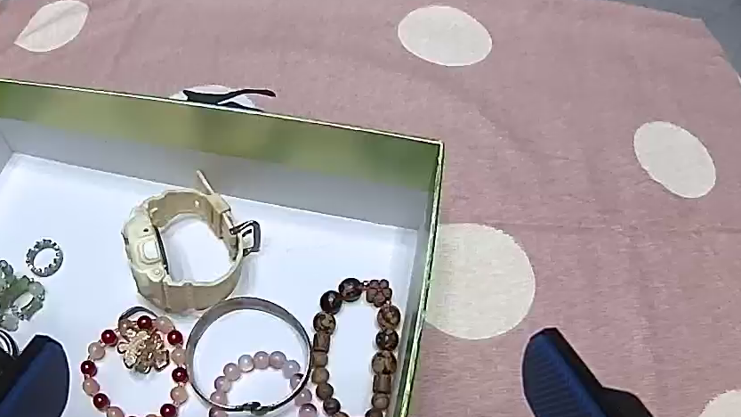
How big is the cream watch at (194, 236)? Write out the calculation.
Physical size ≈ 6.5 cm
Edge pixels: (142, 296), (226, 201)
Apparent size = √((226 − 142)² + (296 − 201)²) = 127 px
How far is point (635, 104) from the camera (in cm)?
35.0
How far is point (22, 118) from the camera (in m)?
0.302
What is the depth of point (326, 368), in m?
0.247
